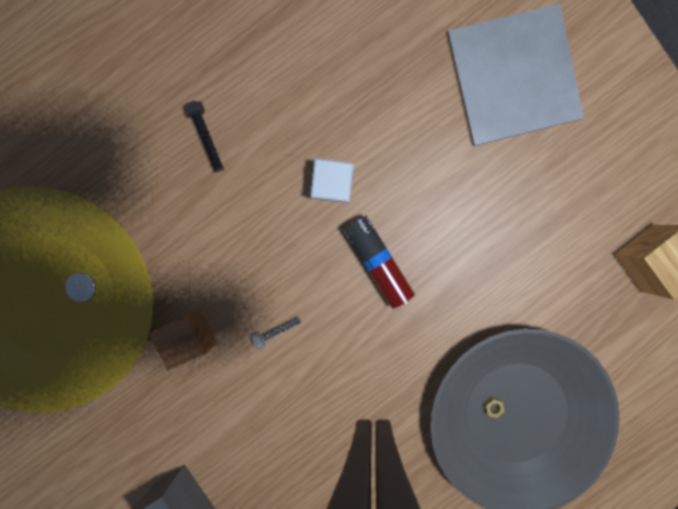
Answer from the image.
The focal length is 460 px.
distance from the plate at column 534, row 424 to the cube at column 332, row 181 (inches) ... 9.7
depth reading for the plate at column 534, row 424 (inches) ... 13.9
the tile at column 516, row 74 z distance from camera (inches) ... 13.2
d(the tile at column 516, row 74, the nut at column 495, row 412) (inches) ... 10.2
